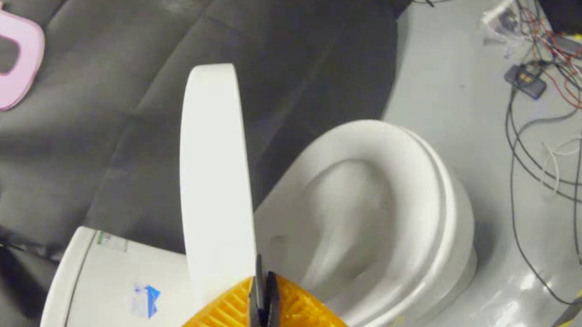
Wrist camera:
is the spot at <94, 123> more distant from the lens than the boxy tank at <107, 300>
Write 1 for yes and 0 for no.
1
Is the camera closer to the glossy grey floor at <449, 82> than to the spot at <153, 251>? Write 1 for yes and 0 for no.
0
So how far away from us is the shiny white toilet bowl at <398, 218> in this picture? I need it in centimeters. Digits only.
26.4
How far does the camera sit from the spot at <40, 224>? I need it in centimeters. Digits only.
50.6
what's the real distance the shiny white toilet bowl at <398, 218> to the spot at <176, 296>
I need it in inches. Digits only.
14.9
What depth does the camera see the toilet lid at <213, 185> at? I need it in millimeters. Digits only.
127
